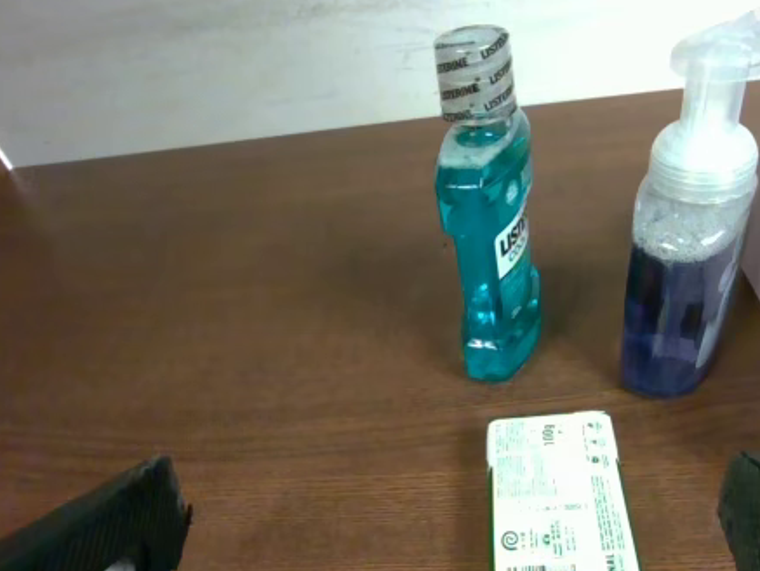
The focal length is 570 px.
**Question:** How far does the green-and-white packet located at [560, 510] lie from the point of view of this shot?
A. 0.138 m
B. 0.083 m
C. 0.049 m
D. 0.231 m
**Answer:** D

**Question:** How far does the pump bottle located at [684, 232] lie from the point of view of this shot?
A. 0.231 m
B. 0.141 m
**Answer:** A

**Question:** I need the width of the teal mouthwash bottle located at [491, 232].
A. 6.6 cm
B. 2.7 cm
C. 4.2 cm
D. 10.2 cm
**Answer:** C

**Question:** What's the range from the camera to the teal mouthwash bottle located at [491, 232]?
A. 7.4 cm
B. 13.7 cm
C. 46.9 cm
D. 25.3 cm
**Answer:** D

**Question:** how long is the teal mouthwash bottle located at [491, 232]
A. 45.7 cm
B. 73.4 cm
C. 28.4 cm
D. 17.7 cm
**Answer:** D

